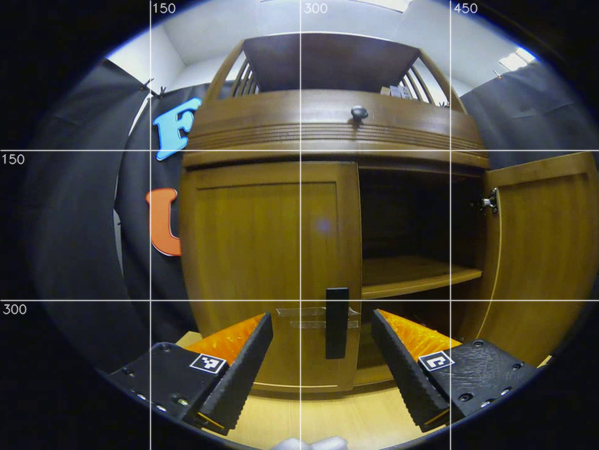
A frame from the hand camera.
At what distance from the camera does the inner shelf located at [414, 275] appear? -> 31.1 cm.
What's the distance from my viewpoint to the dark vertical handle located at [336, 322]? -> 23.1 cm.
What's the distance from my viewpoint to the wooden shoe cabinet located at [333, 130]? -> 25.2 cm.
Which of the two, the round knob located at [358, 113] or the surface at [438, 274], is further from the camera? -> The surface at [438, 274].
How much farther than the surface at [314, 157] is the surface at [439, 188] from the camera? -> 13.8 cm.
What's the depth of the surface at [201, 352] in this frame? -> 8.1 cm.
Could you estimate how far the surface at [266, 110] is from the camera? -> 26.2 cm.
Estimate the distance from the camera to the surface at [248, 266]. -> 26.3 cm.
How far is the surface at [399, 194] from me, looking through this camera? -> 57.4 cm.
